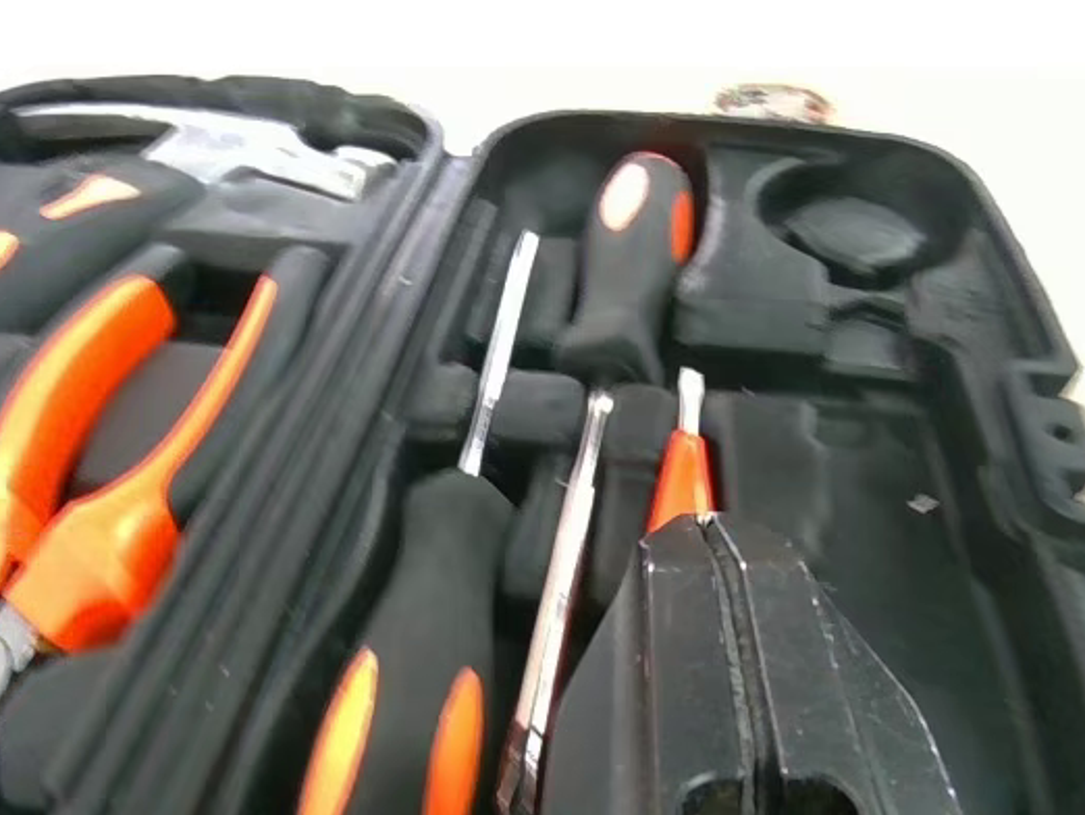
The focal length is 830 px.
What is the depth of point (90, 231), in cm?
19.4
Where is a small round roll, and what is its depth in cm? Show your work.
Pixel: (774, 98)
Endpoints: (716, 96), (832, 106)
Size in pixels = √((832 − 716)² + (106 − 96)²) = 116 px
Actual size ≈ 4.2 cm
Depth = focal length × actual size ÷ size in pixels = 830 × 4.2 ÷ 116 = 30.1 cm
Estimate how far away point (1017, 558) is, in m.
0.151
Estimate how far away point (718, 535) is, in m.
0.082
